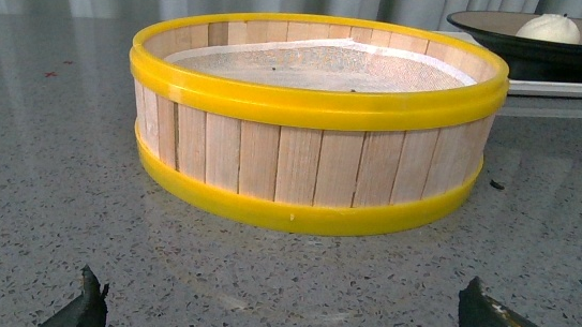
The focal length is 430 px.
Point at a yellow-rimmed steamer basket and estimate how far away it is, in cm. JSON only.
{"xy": [289, 159], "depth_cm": 18.3}
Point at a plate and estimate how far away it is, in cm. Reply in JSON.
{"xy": [535, 61], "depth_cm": 38.2}
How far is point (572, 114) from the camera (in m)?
0.376
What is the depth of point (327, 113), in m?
0.169
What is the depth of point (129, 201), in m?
0.220
